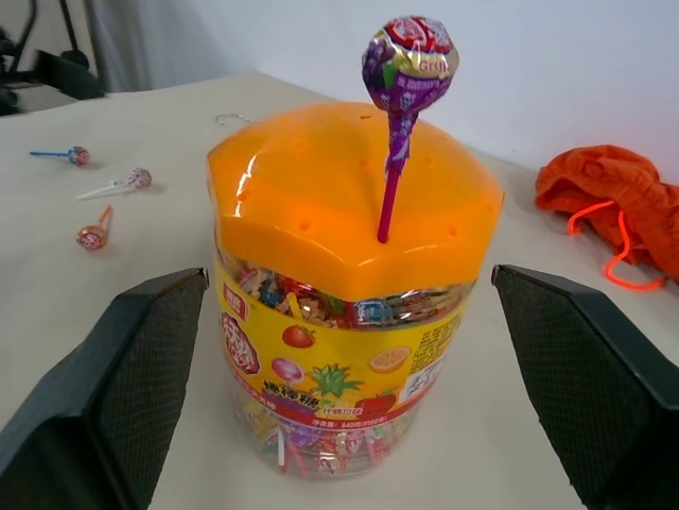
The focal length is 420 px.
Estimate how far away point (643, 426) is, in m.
0.058
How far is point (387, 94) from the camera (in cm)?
11.6
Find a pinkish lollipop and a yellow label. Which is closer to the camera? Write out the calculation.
Pinkish lollipop: pixel (140, 180), depth ≈ 48.3 cm
Yellow label: pixel (326, 377), depth ≈ 20.3 cm
Compare the depths: 20.3 < 48.3
Closer: yellow label
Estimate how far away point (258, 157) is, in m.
0.184
